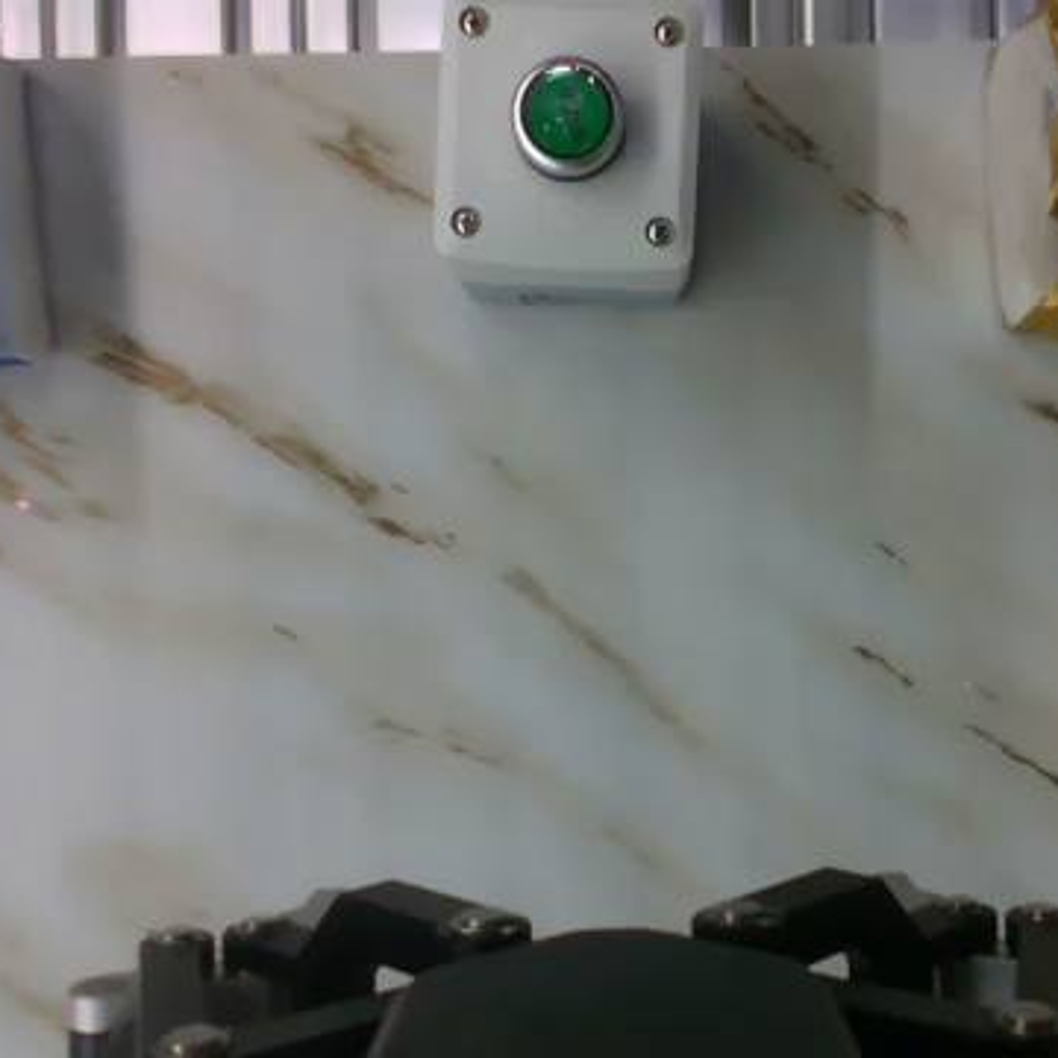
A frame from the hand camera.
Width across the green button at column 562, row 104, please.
I'd estimate 2.3 cm.
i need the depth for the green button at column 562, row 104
Estimated at 33.9 cm.
